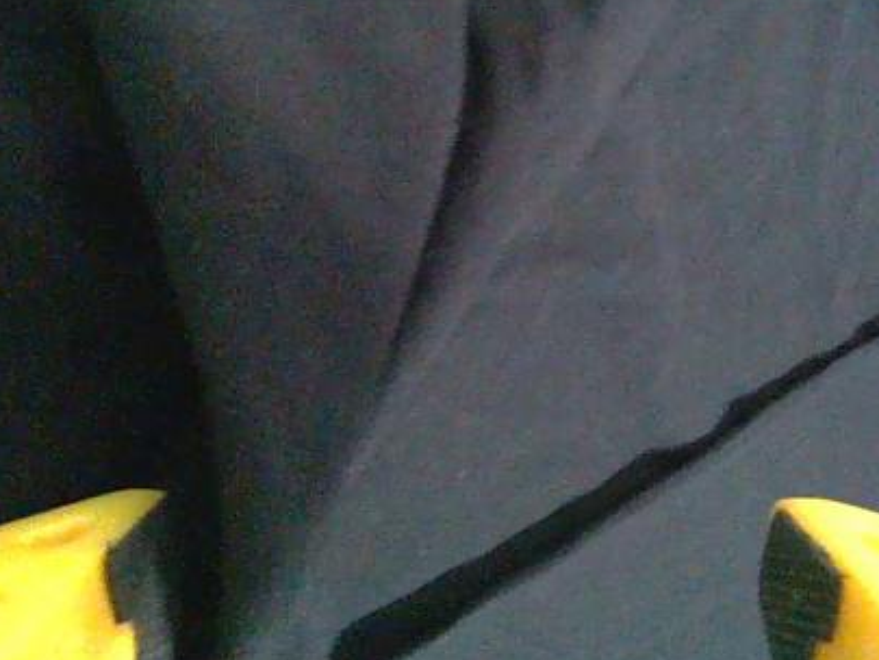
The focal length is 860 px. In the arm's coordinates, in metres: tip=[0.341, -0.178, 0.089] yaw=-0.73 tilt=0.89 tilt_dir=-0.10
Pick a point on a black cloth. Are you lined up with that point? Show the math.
Black cloth: pixel (697, 133)
Spot straight below the gripper: (326, 486)
Offset right in the picture ≈ 0.166 m
Offset up in the picture ≈ 0.067 m
Picture right, in the arm's axes = (cos(yaw), sin(yaw)) = (cos(-0.73), sin(-0.73)) = (0.745, -0.667)
Picture up, in the arm's axes = (-sin(yaw), cos(yaw)) = (0.667, 0.745)
Move = offset right × picture right + offset up × picture up = 0.166 × (0.745, -0.667) + 0.067 × (0.667, 0.745) = (0.168, -0.061) m
Target = tip + move = (0.341, -0.178) + (0.168, -0.061) = (0.509, -0.239) m
Length of the move = √(0.168² + (-0.061)²) = 0.179 m
Lined up (within 0.02 m)? 0.179 ≥ 0.02, so no
